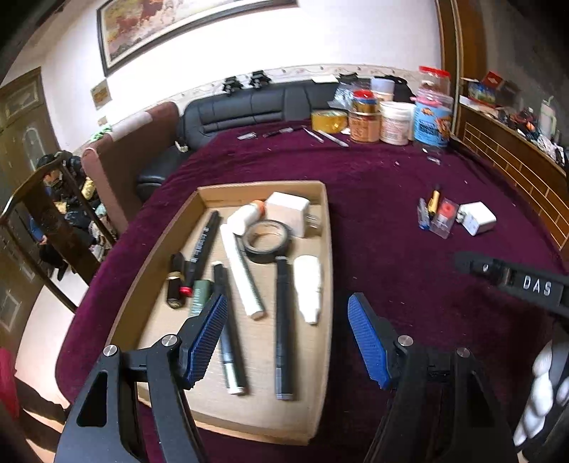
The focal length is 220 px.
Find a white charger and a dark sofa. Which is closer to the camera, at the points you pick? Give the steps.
White charger: pixel (290, 214), depth ~ 25.4 cm
Dark sofa: pixel (249, 107), depth ~ 130.1 cm
Comparison: 25.4 < 130.1
Closer: white charger
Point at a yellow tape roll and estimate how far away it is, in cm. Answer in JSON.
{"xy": [329, 121], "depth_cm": 54.6}
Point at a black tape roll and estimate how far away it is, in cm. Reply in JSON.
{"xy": [267, 240], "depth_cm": 27.2}
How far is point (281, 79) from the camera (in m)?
1.339
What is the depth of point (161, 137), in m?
1.305
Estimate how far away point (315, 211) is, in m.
0.304
